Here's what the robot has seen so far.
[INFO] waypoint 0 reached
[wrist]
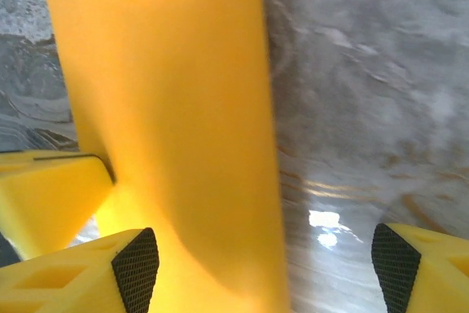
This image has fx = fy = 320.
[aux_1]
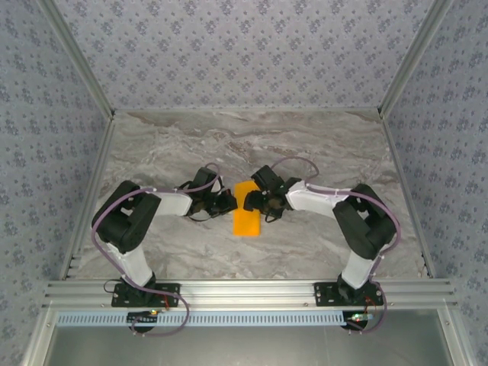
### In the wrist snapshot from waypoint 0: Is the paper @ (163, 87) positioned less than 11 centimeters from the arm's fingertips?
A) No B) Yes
B) Yes

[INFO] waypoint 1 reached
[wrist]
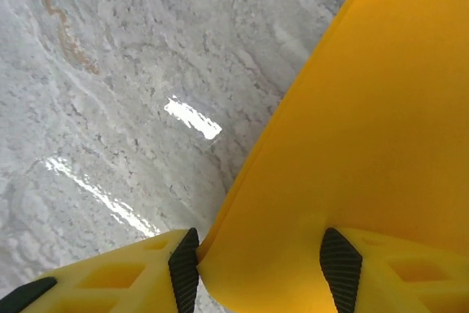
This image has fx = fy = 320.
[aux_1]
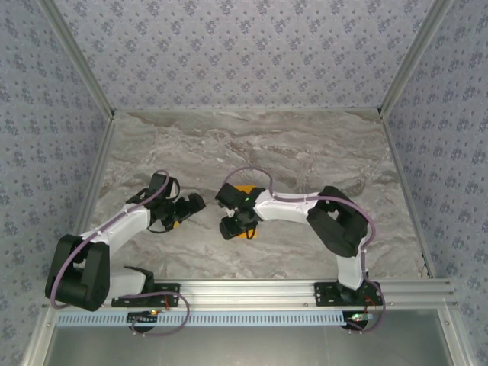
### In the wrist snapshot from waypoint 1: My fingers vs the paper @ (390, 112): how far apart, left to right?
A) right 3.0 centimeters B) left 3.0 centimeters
A) right 3.0 centimeters

